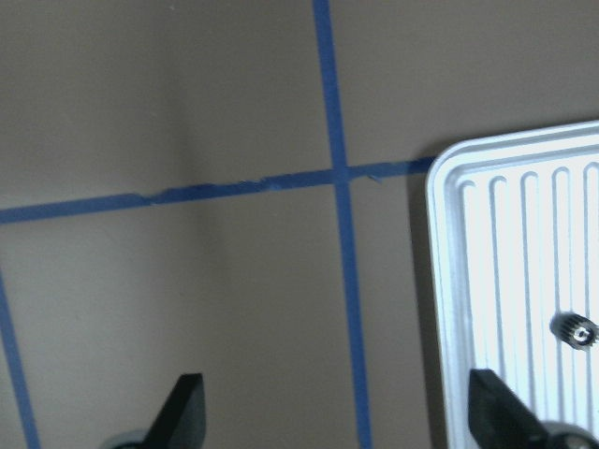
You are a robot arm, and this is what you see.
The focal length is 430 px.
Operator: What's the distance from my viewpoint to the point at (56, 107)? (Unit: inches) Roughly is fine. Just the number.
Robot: 11
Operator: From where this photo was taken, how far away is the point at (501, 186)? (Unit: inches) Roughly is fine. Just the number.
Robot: 11
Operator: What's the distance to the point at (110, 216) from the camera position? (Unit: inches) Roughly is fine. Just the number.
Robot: 11
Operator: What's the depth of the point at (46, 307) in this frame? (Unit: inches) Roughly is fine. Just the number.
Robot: 12
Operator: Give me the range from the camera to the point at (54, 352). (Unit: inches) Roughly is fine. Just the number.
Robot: 12
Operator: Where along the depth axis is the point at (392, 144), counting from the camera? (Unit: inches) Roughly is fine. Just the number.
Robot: 11
